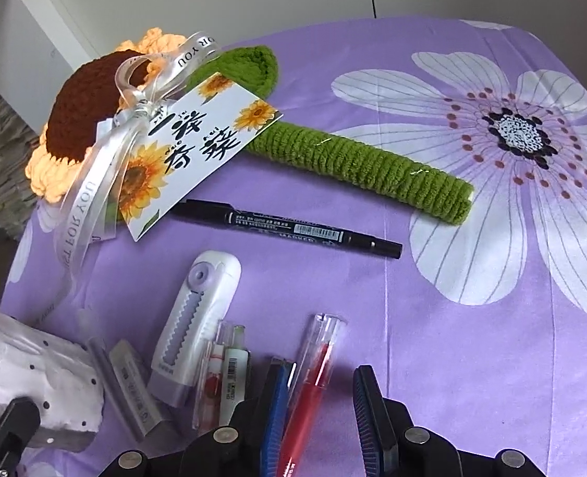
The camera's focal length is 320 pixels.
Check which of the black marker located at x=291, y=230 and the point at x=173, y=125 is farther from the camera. Farther: the point at x=173, y=125
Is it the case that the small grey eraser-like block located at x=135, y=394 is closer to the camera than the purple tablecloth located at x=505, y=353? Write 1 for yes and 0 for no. 0
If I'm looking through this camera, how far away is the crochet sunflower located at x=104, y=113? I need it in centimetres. Looks like 22.9 cm.
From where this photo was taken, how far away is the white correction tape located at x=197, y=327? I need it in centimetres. That's 14.1 cm.
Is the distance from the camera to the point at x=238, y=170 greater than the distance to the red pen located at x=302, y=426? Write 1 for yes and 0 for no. 1
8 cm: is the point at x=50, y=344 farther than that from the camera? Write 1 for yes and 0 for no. 1
